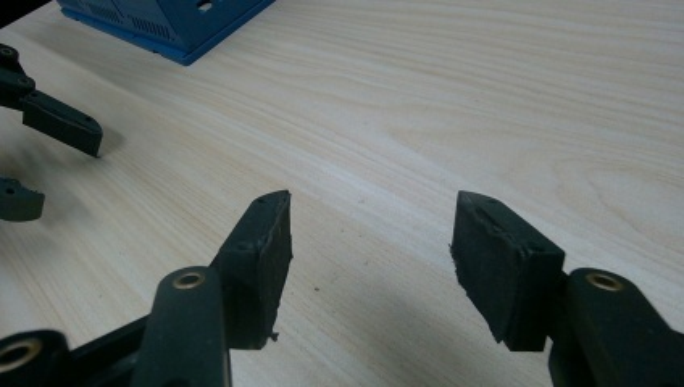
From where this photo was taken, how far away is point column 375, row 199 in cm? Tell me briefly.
Somewhere near 15.9 centimetres.

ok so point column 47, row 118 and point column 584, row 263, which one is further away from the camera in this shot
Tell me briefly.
Point column 47, row 118, by depth.

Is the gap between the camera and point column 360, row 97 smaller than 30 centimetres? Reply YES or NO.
YES

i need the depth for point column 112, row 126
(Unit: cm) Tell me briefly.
Around 23.7 centimetres.

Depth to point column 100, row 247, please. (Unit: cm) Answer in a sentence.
It's about 17.5 centimetres away.

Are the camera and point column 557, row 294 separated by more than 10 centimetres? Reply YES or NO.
NO

